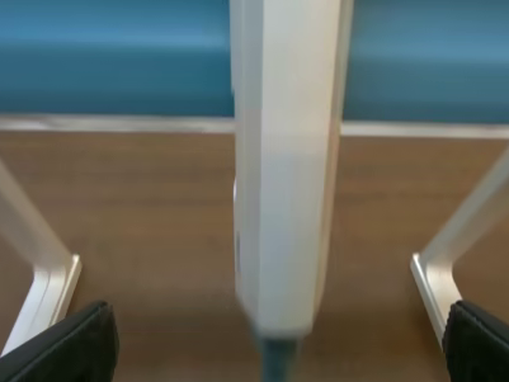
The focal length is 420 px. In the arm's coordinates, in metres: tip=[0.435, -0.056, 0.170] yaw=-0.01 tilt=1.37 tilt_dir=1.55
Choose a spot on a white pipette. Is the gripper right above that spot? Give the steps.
White pipette: at (281, 163)
Spot straight below the gripper: below the picture
Error right in the picture ≈ -0.002 m
Error up in the picture ≈ 0.025 m
Picture right, in the arm's axes = (cos(yaw), sin(yaw)) = (cos(-0.01), sin(-0.01)) = (1.000, -0.010)
Picture up, in the arm's axes = (-sin(yaw), cos(yaw)) = (0.010, 1.000)
Move = error right × picture right + error up × picture up = -0.002 × (1.000, -0.010) + 0.025 × (0.010, 1.000) = (-0.002, 0.025) m
New position = tip + move = (0.435, -0.056) + (-0.002, 0.025) = (0.433, -0.031) m
Length of the move = √((-0.002)² + 0.025²) = 0.025 m
Lined up (within 0.02 m)? 0.025 ≥ 0.02, so no
